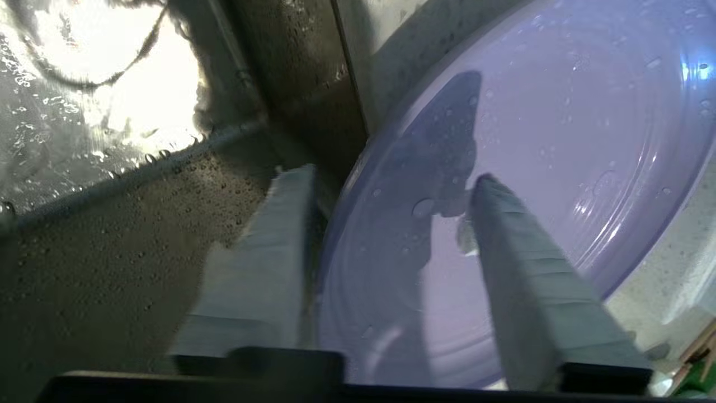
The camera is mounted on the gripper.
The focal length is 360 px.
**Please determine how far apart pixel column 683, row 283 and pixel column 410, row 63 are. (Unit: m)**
0.244 meters

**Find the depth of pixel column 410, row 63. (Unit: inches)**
4.6 inches

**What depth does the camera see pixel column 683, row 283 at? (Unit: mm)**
232 millimeters

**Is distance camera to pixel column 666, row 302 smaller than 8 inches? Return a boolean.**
False

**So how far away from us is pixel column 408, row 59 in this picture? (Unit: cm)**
11.6 centimeters

